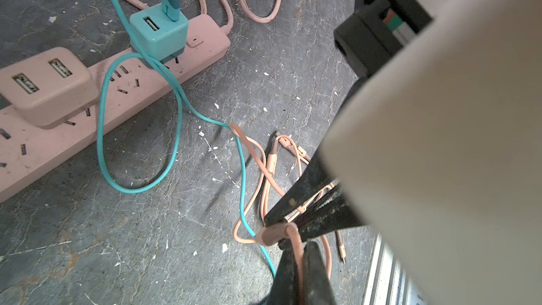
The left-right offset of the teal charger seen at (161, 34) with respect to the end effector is 11 cm left.
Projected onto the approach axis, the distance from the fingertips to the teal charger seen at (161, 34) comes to 14 cm.
